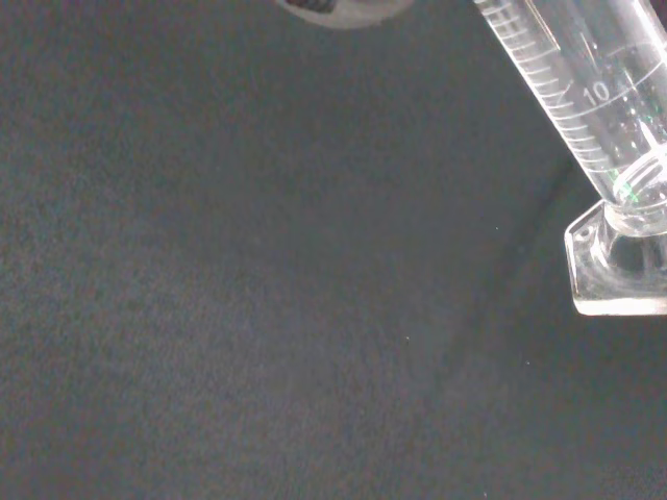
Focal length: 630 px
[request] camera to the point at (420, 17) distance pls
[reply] 27.8 centimeters
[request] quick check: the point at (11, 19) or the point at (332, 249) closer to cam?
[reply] The point at (11, 19)
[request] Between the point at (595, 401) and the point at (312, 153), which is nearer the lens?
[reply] The point at (312, 153)
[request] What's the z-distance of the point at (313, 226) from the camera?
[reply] 28.4 centimeters
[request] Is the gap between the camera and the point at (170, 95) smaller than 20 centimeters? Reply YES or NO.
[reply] NO
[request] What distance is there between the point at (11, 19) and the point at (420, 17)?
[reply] 16.2 centimeters
